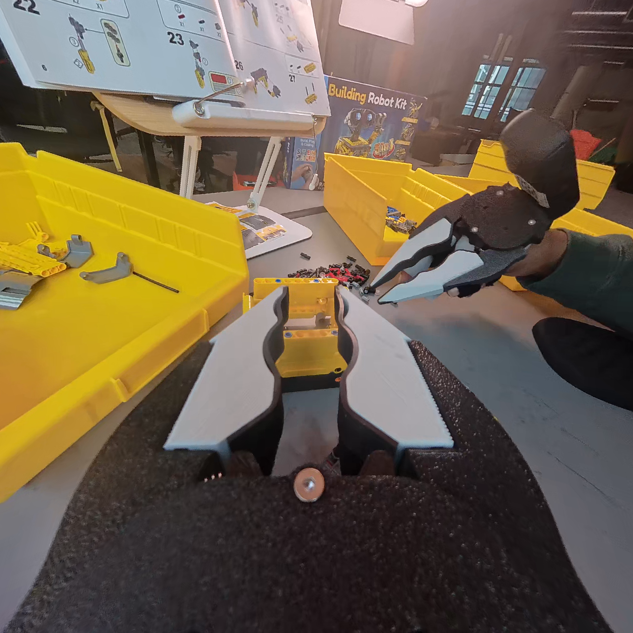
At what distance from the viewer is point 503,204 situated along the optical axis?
9.93 inches

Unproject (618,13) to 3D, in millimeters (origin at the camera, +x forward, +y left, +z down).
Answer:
(3420, -3891, -3908)

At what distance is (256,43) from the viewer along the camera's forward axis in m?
0.303

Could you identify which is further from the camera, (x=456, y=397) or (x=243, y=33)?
(x=243, y=33)

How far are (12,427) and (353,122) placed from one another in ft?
2.384

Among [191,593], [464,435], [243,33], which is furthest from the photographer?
[243,33]

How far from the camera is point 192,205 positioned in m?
0.240

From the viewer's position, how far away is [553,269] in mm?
298

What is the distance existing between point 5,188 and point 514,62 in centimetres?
506.7

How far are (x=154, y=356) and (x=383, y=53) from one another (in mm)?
789

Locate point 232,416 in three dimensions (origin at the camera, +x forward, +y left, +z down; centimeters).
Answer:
(6.9, 2.2, 2.6)

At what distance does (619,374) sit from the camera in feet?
0.902

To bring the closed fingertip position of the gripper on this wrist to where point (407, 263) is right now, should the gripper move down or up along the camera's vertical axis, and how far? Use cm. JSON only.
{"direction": "up", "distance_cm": 4.3}

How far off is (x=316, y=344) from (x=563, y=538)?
20.4 centimetres

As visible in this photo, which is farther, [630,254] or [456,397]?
[630,254]

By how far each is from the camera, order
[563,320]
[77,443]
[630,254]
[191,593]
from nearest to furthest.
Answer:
[191,593] → [77,443] → [630,254] → [563,320]

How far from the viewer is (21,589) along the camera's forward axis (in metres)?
0.122

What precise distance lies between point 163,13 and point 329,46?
496 mm

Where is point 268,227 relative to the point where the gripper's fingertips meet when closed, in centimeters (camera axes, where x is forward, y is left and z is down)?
(29.0, 7.9, -13.3)

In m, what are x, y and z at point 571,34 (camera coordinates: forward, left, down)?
(3.641, -3.491, -3.862)

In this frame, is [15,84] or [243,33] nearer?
[243,33]

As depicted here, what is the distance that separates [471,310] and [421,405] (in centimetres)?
34.8

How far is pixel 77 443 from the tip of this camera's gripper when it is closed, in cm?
18.2

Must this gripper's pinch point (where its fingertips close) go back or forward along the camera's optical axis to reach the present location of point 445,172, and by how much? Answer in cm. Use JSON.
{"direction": "forward", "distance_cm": 74.2}

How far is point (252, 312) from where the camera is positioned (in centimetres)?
11.1

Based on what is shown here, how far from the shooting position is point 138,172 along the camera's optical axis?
2.430 metres

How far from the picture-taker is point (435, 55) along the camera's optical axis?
0.628m
